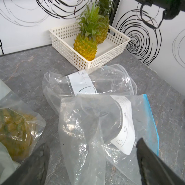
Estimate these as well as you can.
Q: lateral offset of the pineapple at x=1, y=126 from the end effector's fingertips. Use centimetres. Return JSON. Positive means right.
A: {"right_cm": -17.0}
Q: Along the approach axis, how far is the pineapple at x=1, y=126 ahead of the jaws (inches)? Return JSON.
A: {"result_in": 3.9}
